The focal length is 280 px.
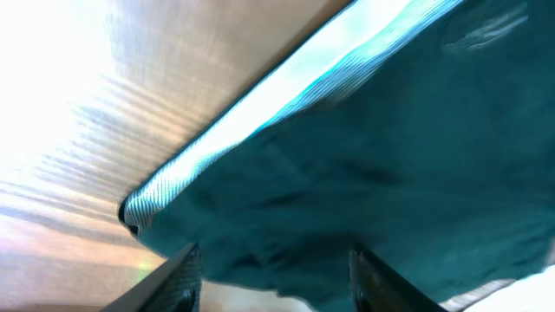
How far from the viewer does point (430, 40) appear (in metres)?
0.152

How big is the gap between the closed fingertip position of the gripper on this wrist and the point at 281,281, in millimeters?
211

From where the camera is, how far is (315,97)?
15.8 cm

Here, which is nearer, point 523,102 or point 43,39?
point 43,39

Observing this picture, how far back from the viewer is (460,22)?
14.9cm

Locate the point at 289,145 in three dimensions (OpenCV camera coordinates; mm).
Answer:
(7, -7, 176)

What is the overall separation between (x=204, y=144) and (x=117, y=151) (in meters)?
0.046

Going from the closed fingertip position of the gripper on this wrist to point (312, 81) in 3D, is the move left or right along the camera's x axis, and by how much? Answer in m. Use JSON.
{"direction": "right", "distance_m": 0.020}

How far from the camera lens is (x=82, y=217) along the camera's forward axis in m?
0.177

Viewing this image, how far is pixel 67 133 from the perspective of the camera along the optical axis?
0.457 feet

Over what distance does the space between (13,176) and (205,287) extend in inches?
6.93

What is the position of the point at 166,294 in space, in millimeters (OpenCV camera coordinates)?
(-26, 32, 66)

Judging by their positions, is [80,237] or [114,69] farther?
[80,237]

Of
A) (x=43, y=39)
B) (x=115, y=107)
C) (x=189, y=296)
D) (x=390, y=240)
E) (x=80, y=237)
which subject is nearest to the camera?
(x=189, y=296)

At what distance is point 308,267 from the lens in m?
0.279

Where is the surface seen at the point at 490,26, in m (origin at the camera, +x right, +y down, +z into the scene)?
(0.118, -0.073, 0.155)

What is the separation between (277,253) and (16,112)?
0.203 m

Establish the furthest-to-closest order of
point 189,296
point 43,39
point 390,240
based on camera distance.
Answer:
1. point 390,240
2. point 43,39
3. point 189,296

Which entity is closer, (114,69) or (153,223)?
(114,69)

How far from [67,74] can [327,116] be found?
131 millimetres

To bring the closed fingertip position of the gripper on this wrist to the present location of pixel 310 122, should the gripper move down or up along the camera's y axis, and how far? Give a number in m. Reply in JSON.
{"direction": "up", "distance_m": 0.054}

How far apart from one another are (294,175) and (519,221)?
311 mm

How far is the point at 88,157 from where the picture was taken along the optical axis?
15.1cm

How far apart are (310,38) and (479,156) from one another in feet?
0.606

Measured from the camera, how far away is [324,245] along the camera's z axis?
26.1cm

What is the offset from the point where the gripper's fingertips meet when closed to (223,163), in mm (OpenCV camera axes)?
(-33, -30, 78)

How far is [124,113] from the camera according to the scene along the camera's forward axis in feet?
0.457
